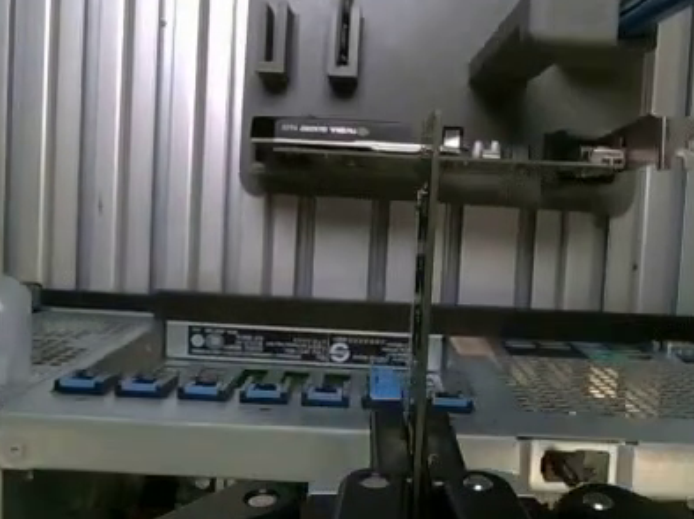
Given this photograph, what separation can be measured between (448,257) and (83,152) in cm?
20.4

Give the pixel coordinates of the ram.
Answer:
[420, 317]

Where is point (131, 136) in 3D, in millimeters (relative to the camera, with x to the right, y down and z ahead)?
(-116, -66, 371)

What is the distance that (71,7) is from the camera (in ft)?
1.20

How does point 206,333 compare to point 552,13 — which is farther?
point 206,333

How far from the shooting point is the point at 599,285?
1.217 feet

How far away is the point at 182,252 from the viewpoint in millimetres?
375

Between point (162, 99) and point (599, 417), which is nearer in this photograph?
point (599, 417)

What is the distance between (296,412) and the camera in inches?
8.72

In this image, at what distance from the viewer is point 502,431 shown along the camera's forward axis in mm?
209

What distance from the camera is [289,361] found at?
361mm

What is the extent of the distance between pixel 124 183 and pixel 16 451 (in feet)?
0.63

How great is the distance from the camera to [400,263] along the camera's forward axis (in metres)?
0.37

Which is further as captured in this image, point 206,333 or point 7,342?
point 206,333

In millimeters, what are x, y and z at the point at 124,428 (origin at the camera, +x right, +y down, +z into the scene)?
(-66, 50, 208)

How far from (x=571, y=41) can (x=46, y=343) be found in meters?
0.24

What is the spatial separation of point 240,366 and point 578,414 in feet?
0.59

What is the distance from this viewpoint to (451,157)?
287 millimetres
